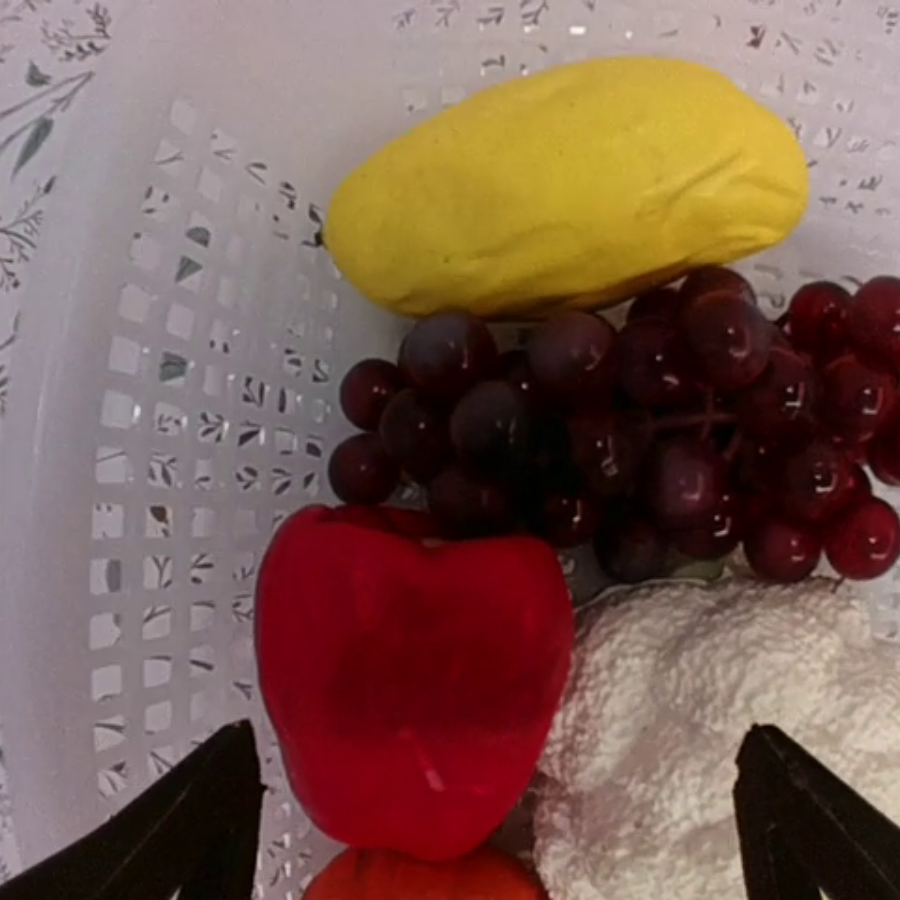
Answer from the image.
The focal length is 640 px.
To get my fingers lined up with the orange tomato, which way and how far do I move sideways in meters? left 0.020 meters
Looking at this frame, should the TCP go left to align with the smooth yellow lemon? Reply YES or NO. NO
How should I move, left or right, to get my gripper in line with the shiny red pepper? left
If I want the fingers aimed exactly at the white slotted basket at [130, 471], how do I shift them without going forward in meters? left 0.071 meters, up 0.035 meters
How far do the fingertips need to slide left or right to match up with the bumpy white cauliflower in meters? right 0.040 meters
Does reaching the glossy dark red grapes mean moving the hand left or right? right
